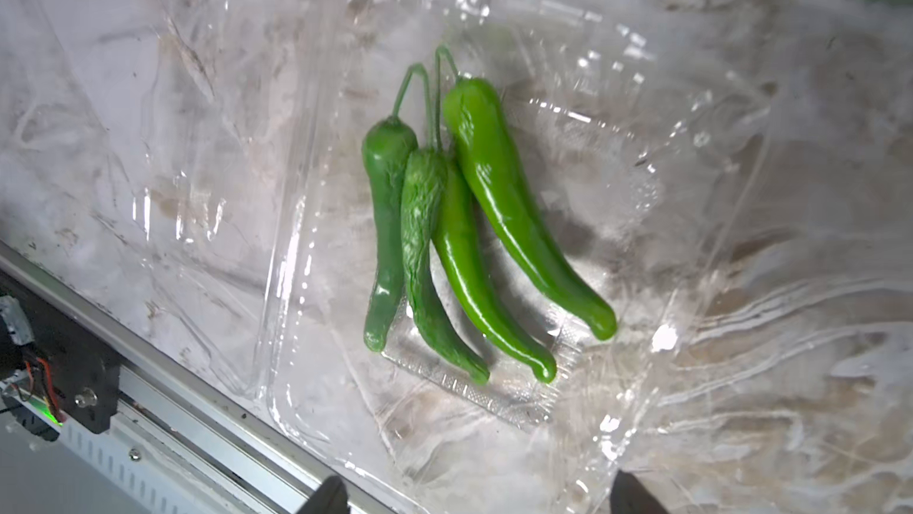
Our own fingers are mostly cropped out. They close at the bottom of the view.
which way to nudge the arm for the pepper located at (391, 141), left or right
Left, as far as I can tell.
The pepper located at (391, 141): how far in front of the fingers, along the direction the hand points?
Close to 82 mm.
